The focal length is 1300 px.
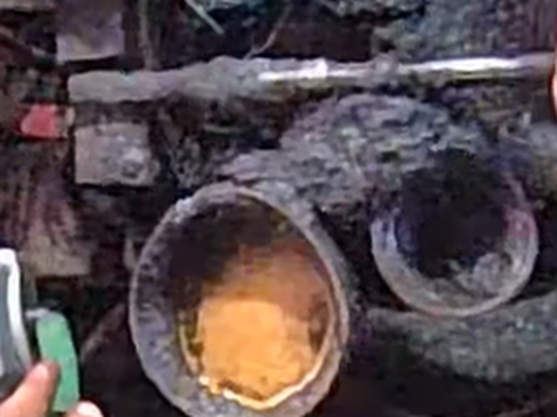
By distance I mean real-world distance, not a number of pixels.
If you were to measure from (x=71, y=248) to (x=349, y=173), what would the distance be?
0.656 feet

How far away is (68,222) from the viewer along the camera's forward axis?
0.758 meters

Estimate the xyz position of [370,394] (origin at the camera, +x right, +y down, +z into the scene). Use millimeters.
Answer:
(93, 188, 1308)

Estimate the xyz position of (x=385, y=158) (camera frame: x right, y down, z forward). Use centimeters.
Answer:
(5.4, -2.5, 65.2)

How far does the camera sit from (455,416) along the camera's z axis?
1.306 metres

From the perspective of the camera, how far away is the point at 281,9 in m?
0.791

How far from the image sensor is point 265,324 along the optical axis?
705mm

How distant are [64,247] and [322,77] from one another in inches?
8.30

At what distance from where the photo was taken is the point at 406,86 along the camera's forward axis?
25.53 inches

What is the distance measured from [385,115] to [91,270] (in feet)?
0.709

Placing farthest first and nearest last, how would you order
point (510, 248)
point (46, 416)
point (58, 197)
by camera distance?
point (58, 197) → point (510, 248) → point (46, 416)

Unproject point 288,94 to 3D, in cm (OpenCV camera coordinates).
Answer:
(0.5, -5.8, 66.2)

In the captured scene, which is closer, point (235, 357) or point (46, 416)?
point (46, 416)

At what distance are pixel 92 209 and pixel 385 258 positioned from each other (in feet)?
0.626

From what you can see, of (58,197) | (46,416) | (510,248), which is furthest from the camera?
(58,197)

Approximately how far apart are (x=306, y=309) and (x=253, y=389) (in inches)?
2.00

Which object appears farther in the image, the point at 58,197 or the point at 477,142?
the point at 58,197

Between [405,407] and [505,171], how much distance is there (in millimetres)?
663

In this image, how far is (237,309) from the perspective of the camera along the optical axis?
0.714 m

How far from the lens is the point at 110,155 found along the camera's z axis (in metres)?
0.685

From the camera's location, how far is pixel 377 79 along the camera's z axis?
647mm

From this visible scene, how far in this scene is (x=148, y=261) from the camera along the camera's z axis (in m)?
0.684
